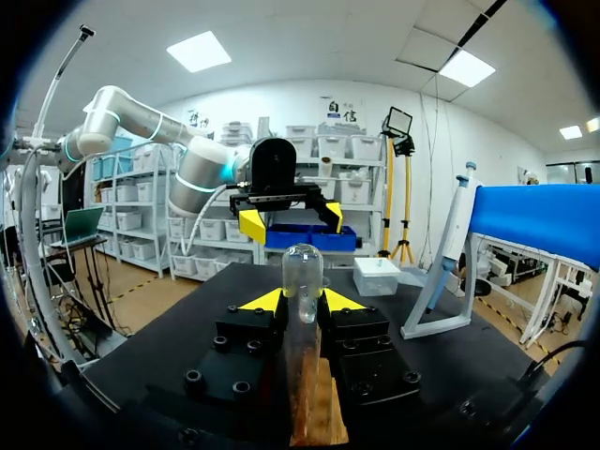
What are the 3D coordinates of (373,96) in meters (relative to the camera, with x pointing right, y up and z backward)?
(0.911, 1.627, -2.111)

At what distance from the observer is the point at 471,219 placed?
0.208 metres

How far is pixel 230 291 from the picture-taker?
1.530ft

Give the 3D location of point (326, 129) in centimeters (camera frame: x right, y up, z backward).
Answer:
(27.2, 108.7, -220.1)

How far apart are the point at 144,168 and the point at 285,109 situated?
78.56 inches

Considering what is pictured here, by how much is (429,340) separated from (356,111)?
2515 mm

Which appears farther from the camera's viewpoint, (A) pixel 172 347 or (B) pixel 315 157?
(B) pixel 315 157

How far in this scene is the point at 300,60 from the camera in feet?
5.771

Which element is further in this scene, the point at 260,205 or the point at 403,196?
the point at 403,196

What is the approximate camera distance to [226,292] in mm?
458

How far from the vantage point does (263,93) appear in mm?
2223

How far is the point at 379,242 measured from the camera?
2024 mm

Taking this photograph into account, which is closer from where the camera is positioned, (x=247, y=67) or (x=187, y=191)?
(x=187, y=191)

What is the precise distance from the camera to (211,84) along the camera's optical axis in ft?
6.933

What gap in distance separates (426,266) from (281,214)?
203.1cm

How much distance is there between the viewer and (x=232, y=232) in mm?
1920

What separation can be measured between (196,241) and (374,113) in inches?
102.32
